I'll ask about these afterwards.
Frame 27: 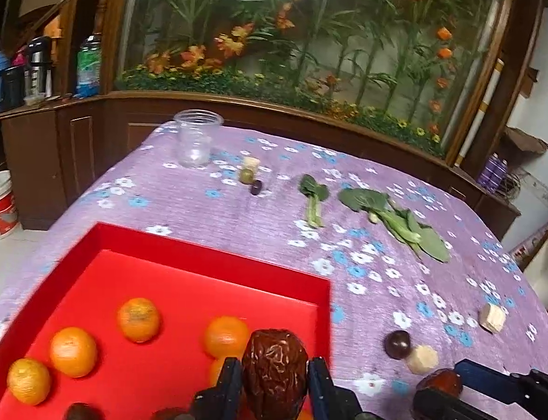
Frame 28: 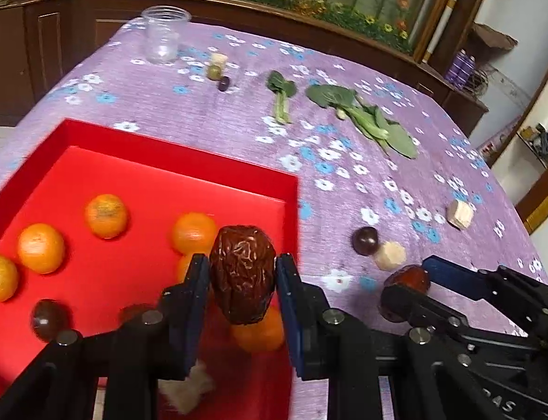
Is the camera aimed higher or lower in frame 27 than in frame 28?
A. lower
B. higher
B. higher
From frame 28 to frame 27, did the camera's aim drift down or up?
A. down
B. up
B. up
